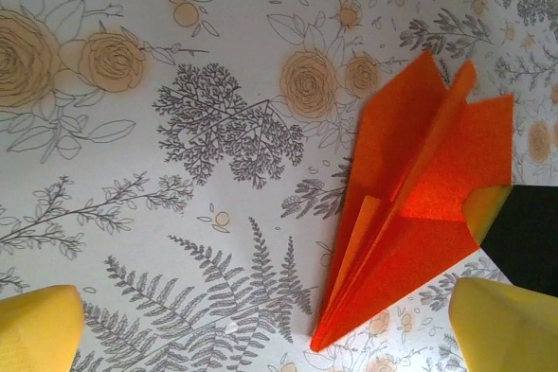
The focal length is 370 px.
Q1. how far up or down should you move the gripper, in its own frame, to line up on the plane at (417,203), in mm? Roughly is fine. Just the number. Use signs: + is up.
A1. -56

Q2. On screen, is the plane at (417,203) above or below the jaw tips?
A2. above

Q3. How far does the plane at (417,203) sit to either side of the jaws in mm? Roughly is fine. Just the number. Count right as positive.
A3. 102

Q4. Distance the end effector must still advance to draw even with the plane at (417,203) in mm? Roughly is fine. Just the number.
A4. 137

